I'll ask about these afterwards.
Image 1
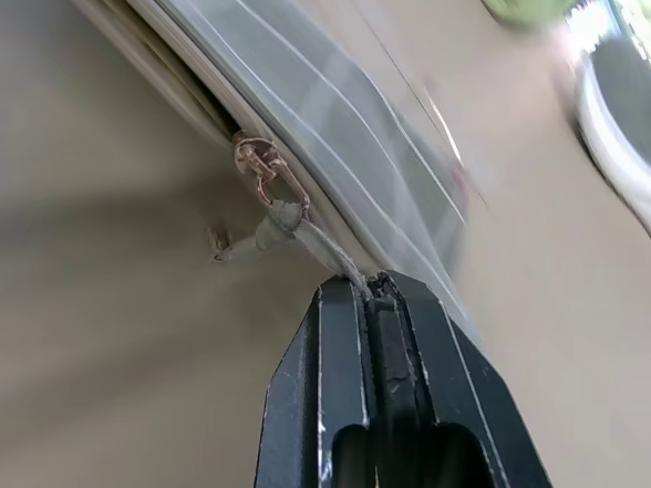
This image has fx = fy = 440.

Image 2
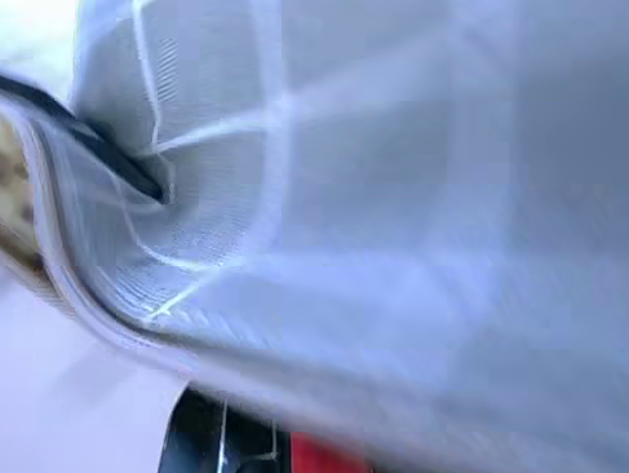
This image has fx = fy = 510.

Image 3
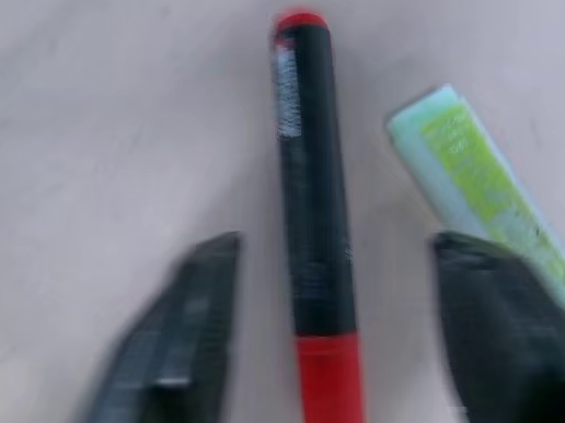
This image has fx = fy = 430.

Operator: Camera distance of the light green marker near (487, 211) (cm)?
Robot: 11.5 centimeters.
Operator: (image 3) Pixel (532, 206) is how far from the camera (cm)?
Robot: 11.8 centimeters.
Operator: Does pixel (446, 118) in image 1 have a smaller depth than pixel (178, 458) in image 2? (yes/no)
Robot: No.
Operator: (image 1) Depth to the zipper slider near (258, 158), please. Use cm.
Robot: 9.2 centimeters.
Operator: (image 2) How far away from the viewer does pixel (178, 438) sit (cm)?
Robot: 6.3 centimeters.
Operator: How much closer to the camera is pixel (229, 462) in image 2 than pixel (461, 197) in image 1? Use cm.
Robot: 16.7 centimeters.
